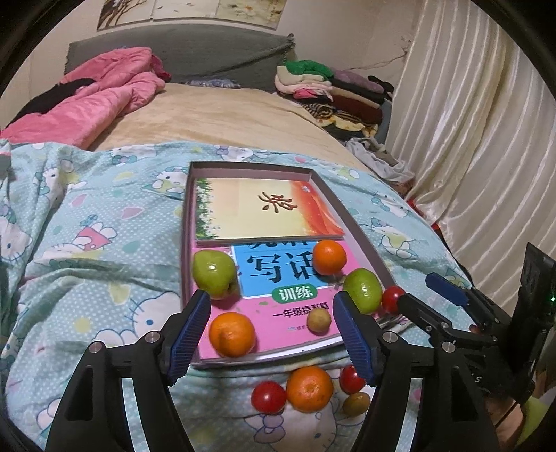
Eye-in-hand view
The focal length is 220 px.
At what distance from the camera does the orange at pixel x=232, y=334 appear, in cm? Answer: 14.5 centimetres
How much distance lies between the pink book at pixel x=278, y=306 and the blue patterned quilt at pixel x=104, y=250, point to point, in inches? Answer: 7.7 inches
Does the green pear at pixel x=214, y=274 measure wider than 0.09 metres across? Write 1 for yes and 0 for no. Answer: 0
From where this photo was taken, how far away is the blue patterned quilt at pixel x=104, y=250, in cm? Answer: 17.7 centimetres
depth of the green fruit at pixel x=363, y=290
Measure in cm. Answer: 19.8 centimetres
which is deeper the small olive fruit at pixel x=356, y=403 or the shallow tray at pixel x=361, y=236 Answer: The shallow tray
